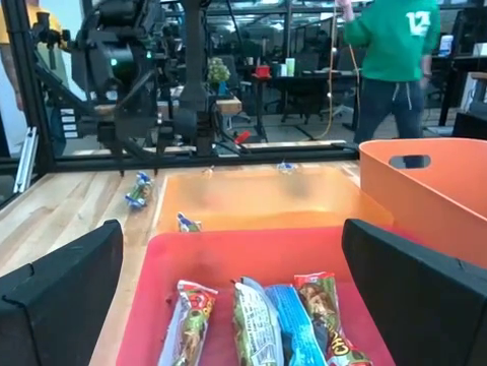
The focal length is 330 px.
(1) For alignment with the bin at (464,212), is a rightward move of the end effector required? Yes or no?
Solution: Yes.
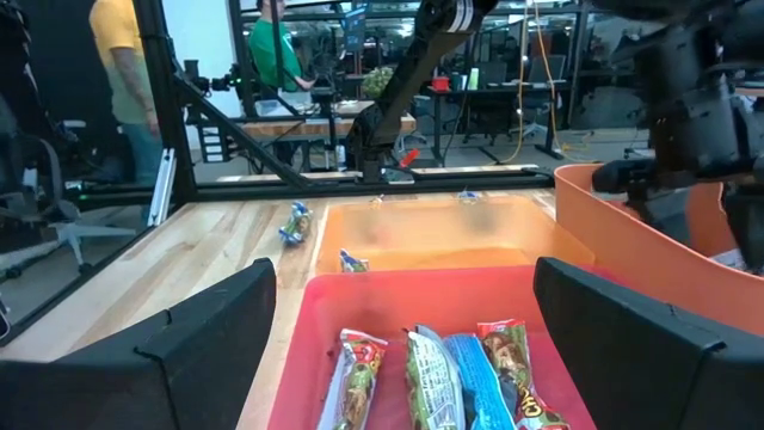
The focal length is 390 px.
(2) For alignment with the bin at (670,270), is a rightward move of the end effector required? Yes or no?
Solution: Yes.
